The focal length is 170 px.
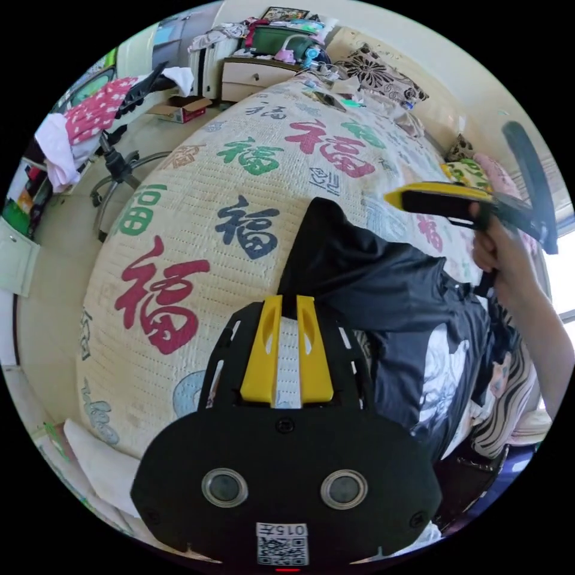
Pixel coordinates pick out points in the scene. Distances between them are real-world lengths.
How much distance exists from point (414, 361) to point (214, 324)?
1.109ft

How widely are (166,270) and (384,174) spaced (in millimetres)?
501

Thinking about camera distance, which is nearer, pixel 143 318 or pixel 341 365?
pixel 341 365

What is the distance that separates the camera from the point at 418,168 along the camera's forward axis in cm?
46.3

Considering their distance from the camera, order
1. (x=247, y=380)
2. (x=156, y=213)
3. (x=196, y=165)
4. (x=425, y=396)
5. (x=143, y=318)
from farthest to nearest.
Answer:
(x=425, y=396)
(x=196, y=165)
(x=156, y=213)
(x=143, y=318)
(x=247, y=380)

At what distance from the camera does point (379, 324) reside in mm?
217

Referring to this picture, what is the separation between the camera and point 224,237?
0.201 meters

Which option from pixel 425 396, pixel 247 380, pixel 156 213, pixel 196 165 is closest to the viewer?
pixel 247 380

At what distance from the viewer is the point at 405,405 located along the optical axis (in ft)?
0.771

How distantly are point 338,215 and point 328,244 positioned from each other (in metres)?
0.053

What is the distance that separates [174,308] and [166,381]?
88 millimetres

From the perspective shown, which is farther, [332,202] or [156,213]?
[332,202]

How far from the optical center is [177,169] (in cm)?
19.8

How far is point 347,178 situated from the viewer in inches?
11.15

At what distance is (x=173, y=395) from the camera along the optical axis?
0.148 metres

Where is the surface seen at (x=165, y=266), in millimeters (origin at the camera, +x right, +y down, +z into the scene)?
(-153, -34, 173)

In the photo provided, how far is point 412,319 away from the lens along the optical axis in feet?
0.778

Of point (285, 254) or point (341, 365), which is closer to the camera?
point (341, 365)

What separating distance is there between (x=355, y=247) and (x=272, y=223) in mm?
124

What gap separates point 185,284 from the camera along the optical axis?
0.583 ft

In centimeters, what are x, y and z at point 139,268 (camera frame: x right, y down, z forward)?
(-19.1, -3.3, 16.2)

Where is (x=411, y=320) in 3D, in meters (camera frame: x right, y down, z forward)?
(0.203, 0.044, 0.236)

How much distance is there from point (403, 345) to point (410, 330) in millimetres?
29
